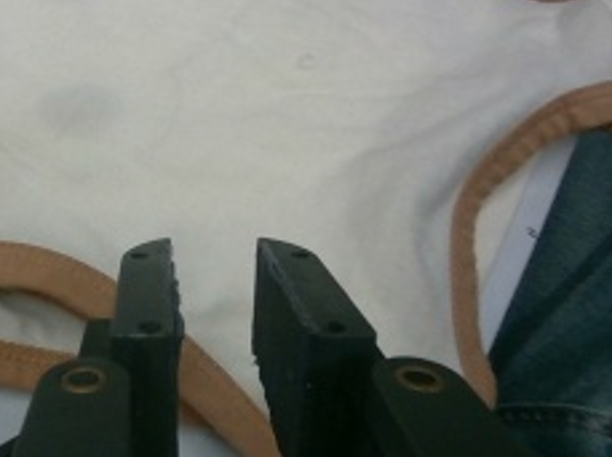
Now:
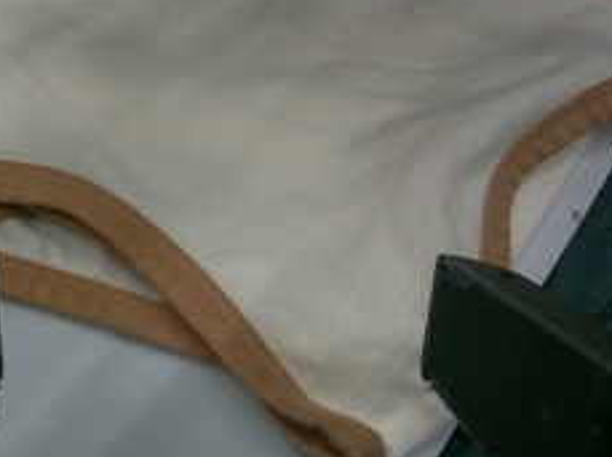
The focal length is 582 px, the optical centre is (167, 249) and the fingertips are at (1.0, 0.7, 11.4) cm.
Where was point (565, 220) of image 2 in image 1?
[522, 238]
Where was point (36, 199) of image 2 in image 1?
[10, 280]
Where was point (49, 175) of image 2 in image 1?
[21, 251]
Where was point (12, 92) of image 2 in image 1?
out of view
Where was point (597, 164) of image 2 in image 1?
[547, 177]
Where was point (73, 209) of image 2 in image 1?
[51, 288]
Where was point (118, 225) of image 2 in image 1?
[100, 301]
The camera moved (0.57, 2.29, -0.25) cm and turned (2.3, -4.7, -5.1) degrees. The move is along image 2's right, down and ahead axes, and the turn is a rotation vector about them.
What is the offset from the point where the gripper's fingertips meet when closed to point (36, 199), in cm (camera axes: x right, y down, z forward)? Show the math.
Match in image 1: (10, 280)
Lens distortion: small
Corrected for the turn = (10, 280) rotated by (-2.3, 4.7, 5.1) degrees = (57, 291)
Parallax in y = 291 − 199 = 92 px
Pixels from centre = 291 − 249 = 42 px
Depth = (focal length × move down − pixels from centre × move ahead) ÷ parallax = (582 × 2.29 − 42 × (-0.25)) ÷ 92 = (1332.78 − (-10.5)) ÷ 92 = 1343.28 ÷ 92 = 14.6 cm
Right of the camera = (x − centre x) × depth ÷ focal length = (36 − 167) × 14.6 ÷ 582 = -3.3 cm
Down from the camera = (y − centre y) × depth ÷ focal length = (199 − 249) × 14.6 ÷ 582 = -1.3 cm
From the fingertips = (right, down, depth) − fingertips = (-3.3, -1.3, 14.6) − (1.0, 0.7, 11.4) = (-4.3, -2.0, 3.2) cm
Between the fingers? no
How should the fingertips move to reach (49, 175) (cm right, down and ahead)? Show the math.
Match in image 1: (21, 251)
Lens distortion: small
Corrected for the turn = (21, 251) rotated by (-2.3, 4.7, 5.1) degrees = (70, 263)
Parallax in y = 263 − 175 = 88 px
Pixels from centre = 263 − 249 = 14 px
Depth = (focal length × move down − pixels from centre × move ahead) ÷ parallax = (582 × 2.29 − 14 × (-0.25)) ÷ 88 = (1332.78 − (-3.5)) ÷ 88 = 1336.28 ÷ 88 = 15.2 cm
Right of the camera = (x − centre x) × depth ÷ focal length = (49 − 167) × 15.2 ÷ 582 = -3.1 cm
Down from the camera = (y − centre y) × depth ÷ focal length = (175 − 249) × 15.2 ÷ 582 = -1.9 cm
From the fingertips = (right, down, depth) − fingertips = (-3.1, -1.9, 15.2) − (1.0, 0.7, 11.4) = (-4.1, -2.6, 3.8) cm
Between the fingers? no
